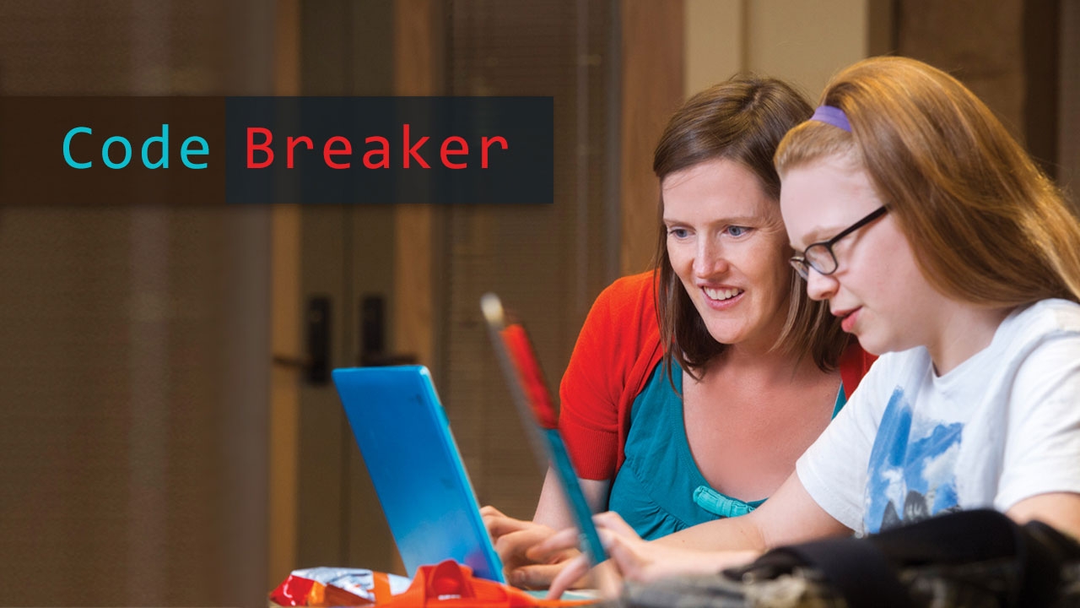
Q1. Give an estimate of the distance between the blue laptop at (417, 468) and the woman with brown hair at (700, 345). Roughly is fine.
A1. 0.5 metres or so.

